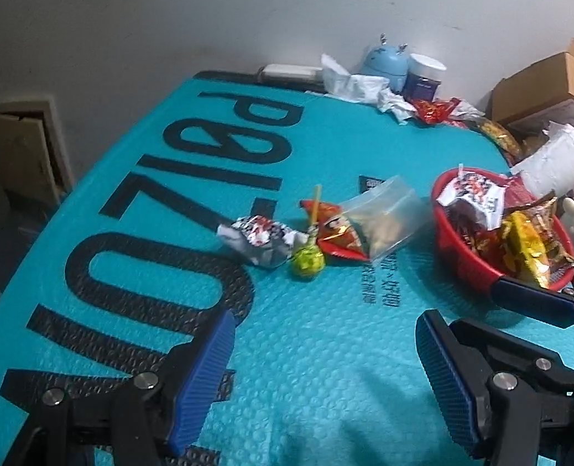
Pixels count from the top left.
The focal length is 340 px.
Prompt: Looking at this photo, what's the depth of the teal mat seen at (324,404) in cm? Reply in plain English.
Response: Looks like 21.2 cm.

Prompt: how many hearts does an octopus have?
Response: Three hearts

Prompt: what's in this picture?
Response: A blue table with big black lettering holds a green lollipop and a few wrapped snacks, with a red container of more packets at the right and black gripper fingers in the foreground.

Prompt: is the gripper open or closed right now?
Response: The gripper is open.

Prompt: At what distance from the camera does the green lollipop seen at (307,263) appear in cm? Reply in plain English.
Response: Somewhere near 27.5 cm.

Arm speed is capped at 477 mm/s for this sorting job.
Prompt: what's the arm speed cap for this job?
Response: 477 mm/s

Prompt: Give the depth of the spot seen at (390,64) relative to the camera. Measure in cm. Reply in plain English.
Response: Roughly 52.7 cm from the viewpoint.

